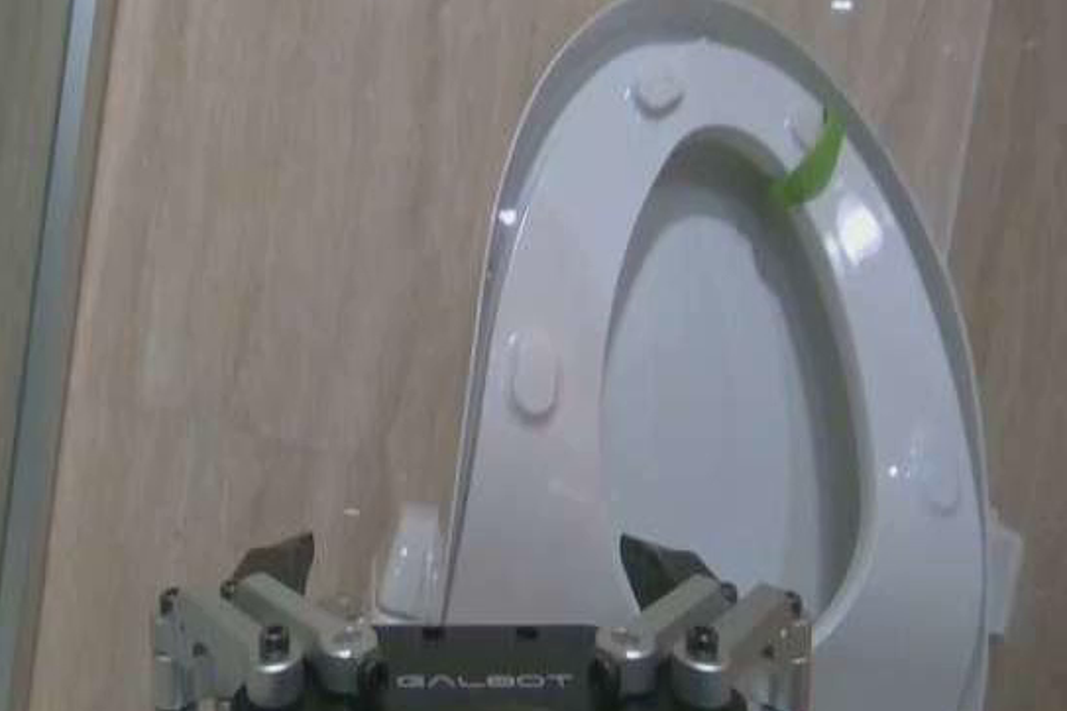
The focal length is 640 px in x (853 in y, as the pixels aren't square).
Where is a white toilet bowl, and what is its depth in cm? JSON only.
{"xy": [724, 374], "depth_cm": 51.9}
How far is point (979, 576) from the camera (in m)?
0.45
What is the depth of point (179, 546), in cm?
72.8
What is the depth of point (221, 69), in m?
0.73
